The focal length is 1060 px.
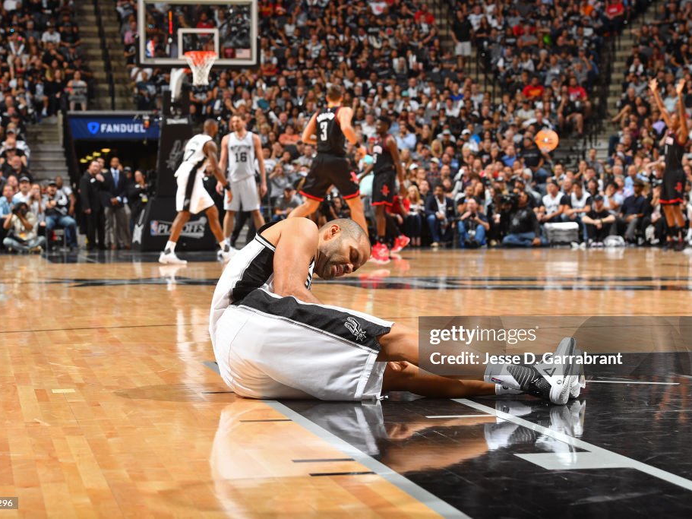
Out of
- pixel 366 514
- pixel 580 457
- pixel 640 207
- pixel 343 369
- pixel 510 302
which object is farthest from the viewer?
pixel 640 207

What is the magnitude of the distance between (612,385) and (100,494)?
101 inches

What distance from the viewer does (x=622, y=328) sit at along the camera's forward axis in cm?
659

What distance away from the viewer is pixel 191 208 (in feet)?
47.3

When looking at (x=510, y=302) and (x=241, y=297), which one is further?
(x=510, y=302)

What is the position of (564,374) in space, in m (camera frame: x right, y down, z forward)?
(0.86, 0.45, 4.14)

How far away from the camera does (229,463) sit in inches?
127

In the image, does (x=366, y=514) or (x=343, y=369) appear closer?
(x=366, y=514)

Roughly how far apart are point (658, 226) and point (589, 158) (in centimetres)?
331

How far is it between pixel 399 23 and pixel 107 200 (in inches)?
427

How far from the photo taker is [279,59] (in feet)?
85.2

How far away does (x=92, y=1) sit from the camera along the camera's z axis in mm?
27963

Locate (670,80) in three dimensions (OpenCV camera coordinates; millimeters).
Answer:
(7458, -4105, 24337)

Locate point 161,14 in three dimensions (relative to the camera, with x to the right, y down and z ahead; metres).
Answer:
(-3.14, -4.16, 17.97)

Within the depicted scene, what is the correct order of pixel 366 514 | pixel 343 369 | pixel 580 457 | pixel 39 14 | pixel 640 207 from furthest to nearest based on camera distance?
1. pixel 39 14
2. pixel 640 207
3. pixel 343 369
4. pixel 580 457
5. pixel 366 514

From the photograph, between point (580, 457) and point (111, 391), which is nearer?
point (580, 457)

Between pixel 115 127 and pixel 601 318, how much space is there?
58.8ft

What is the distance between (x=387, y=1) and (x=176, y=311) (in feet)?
71.0

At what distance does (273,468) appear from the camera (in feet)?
10.4

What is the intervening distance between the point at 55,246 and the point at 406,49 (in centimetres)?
1124

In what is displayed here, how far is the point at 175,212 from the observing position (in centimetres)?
1798

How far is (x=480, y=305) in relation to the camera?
27.2 ft

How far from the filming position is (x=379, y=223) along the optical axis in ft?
48.0
